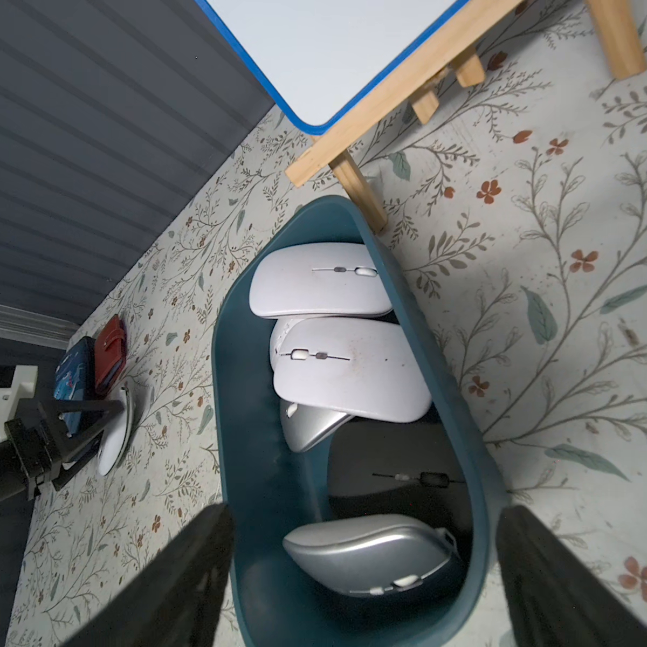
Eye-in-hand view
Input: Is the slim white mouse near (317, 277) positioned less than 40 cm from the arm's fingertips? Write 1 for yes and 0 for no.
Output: 1
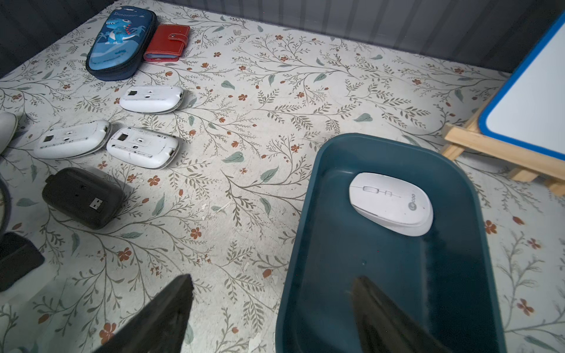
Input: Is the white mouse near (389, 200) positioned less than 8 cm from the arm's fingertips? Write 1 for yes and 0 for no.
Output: 0
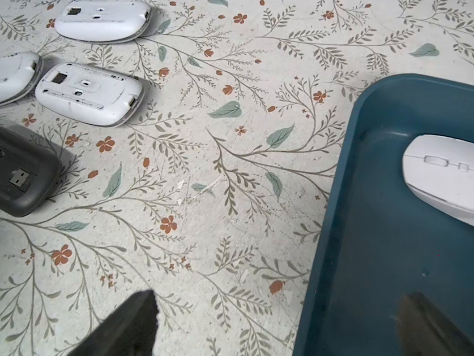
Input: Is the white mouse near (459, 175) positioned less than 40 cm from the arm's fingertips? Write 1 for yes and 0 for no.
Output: 1
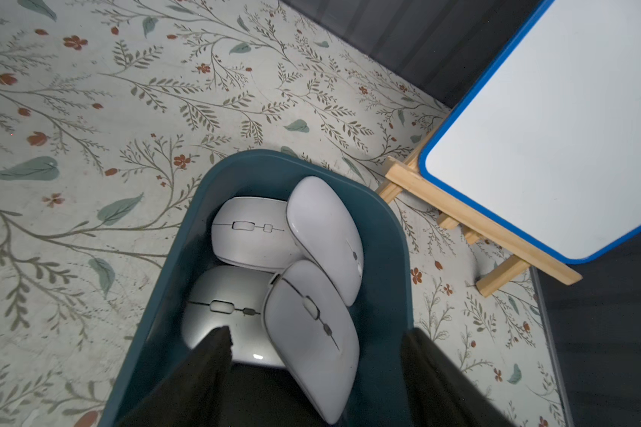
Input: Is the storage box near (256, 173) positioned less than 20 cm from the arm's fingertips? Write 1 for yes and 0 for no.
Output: 1
